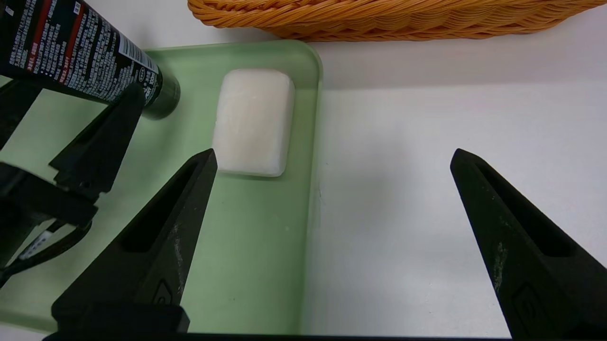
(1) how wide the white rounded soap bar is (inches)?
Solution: approximately 2.4 inches
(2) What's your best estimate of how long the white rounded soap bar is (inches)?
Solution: approximately 3.4 inches
